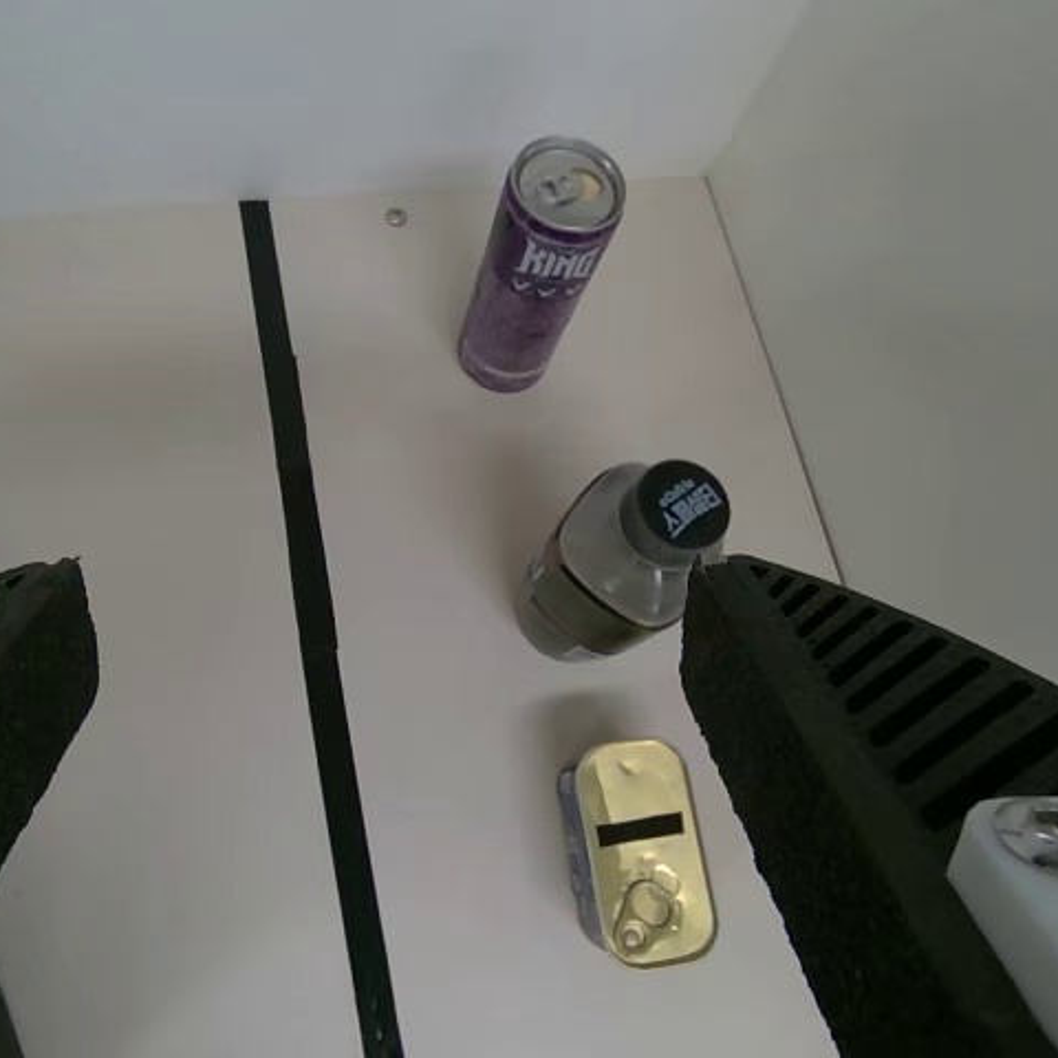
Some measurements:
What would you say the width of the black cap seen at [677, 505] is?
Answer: ~4.3 centimeters
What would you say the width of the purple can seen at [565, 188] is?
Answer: ~5.2 centimeters
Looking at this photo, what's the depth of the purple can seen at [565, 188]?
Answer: ~39.5 centimeters
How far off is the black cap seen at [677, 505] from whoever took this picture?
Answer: ~33.2 centimeters
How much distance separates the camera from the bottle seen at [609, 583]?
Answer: ~36.0 centimeters
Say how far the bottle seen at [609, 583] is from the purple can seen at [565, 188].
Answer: ~18.2 centimeters
